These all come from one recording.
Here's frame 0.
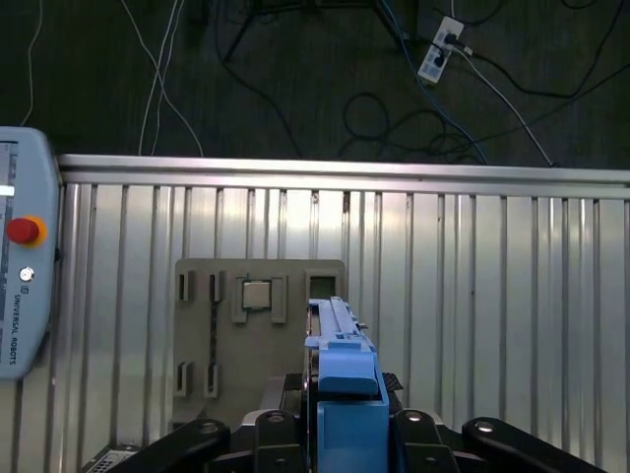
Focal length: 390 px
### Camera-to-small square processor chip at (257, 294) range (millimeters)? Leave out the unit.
469

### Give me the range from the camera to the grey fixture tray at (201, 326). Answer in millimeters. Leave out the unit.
475

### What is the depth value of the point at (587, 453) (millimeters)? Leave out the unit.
480

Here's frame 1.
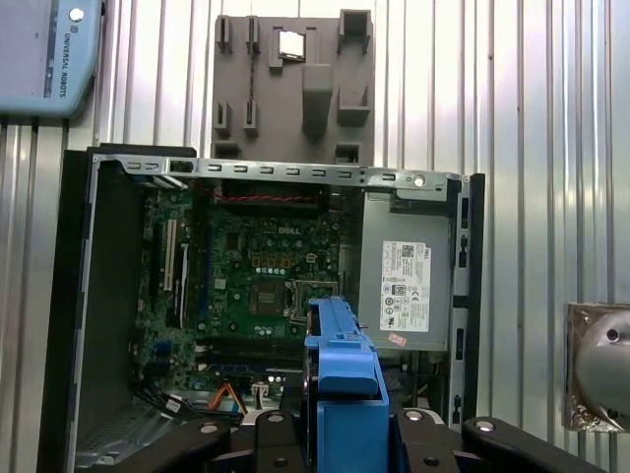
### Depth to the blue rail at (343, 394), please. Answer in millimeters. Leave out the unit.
121

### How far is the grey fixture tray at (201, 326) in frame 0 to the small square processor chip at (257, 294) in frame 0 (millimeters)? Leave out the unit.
79

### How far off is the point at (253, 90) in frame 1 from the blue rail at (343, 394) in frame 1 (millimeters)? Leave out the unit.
460

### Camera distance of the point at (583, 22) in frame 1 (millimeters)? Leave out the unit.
527

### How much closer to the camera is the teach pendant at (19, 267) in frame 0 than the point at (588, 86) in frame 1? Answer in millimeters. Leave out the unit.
70

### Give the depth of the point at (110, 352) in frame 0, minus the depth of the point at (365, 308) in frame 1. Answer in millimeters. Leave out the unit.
142

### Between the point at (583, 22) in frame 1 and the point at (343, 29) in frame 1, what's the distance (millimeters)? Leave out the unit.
339

